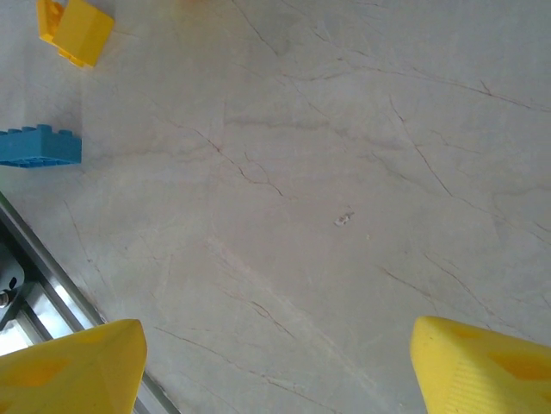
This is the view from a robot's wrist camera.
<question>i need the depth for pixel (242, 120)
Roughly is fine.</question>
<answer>~8 in</answer>
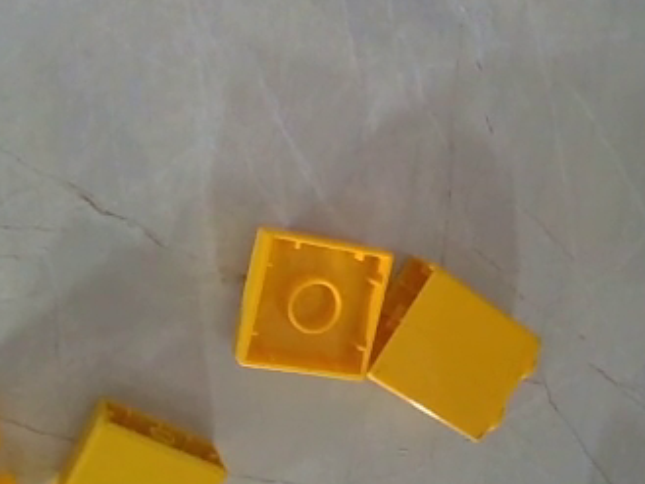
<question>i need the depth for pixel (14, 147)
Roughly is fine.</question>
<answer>~6 in</answer>
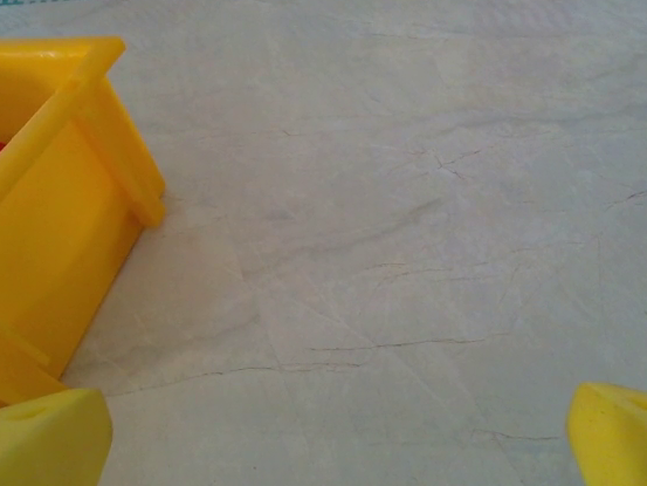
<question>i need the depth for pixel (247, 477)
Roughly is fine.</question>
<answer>~6 in</answer>
